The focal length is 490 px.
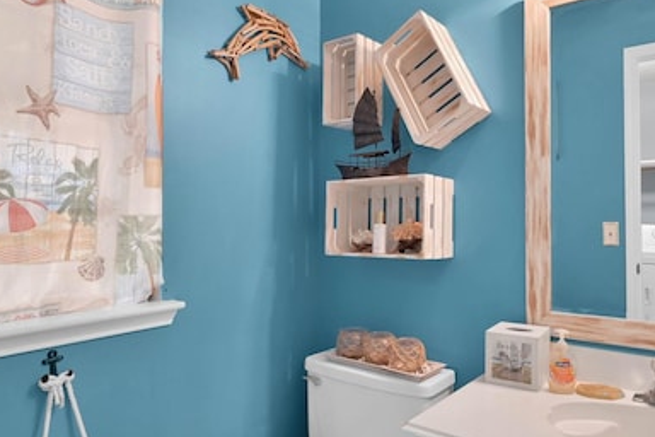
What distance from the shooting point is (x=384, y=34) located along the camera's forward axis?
1.85 metres

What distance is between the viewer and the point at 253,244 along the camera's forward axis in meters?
1.79

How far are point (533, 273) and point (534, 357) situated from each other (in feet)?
0.86

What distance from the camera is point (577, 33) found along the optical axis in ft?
4.45

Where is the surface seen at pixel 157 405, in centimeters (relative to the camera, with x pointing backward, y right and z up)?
(-152, -49, -56)

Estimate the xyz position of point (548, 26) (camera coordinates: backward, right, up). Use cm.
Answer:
(-140, 65, 56)

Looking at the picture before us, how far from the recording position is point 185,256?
5.26ft

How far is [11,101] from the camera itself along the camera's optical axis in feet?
4.14

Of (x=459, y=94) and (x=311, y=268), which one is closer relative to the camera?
(x=459, y=94)

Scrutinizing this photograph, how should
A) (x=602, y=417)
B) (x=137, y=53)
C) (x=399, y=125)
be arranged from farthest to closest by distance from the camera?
(x=399, y=125) → (x=137, y=53) → (x=602, y=417)

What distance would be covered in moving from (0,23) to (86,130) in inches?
11.2

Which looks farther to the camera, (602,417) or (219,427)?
(219,427)

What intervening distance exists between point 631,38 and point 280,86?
1.18 metres

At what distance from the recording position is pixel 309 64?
2009 millimetres

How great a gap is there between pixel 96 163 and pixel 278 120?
0.68 metres

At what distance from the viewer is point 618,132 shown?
128cm

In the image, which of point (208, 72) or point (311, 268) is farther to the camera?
point (311, 268)

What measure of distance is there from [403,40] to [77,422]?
147 cm

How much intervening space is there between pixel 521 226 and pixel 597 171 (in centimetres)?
27

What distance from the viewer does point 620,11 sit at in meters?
1.28

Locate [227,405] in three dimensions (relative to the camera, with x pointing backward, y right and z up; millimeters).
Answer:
(-1697, -325, -630)

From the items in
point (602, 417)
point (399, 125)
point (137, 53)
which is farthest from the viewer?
point (399, 125)

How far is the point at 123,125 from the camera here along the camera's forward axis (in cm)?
145
